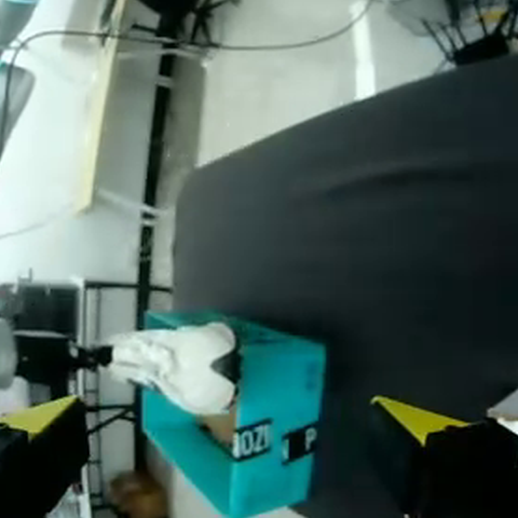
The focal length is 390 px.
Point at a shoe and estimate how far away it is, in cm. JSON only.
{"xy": [189, 366], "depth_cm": 40.0}
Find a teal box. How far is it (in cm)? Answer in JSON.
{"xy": [263, 477], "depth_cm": 53.0}
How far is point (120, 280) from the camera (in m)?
3.250
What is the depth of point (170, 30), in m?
2.679
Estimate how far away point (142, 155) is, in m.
3.454
